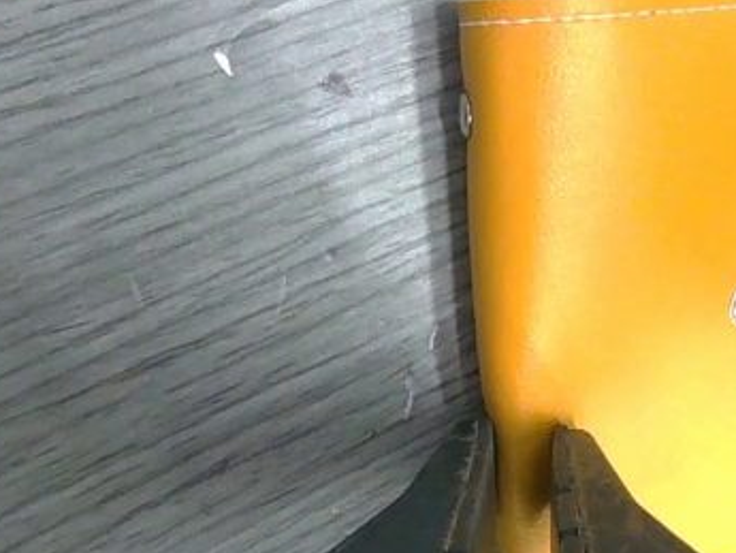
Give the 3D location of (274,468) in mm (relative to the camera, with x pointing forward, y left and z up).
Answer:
(140, 13, -29)

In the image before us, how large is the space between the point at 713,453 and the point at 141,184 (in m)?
0.100

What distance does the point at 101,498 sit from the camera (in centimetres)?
13.3

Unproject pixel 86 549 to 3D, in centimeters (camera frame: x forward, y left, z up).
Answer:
(13.4, 3.8, -3.8)

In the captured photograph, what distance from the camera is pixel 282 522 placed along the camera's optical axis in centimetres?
14.2

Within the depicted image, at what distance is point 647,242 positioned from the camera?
0.138m

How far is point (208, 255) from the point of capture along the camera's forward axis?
0.132 m

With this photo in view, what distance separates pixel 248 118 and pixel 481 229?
0.036 metres

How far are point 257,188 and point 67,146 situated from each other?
0.024 metres

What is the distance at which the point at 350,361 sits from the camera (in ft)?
0.463

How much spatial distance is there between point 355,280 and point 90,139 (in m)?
0.040

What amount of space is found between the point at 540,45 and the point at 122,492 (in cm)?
8.4

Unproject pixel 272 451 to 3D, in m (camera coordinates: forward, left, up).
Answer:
(0.140, 0.014, -0.026)

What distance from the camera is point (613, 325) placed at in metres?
0.140

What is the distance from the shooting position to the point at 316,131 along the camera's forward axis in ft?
0.437

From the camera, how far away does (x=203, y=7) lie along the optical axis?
0.413 ft

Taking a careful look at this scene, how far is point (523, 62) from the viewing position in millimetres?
127

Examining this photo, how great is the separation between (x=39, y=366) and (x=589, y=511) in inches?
2.89
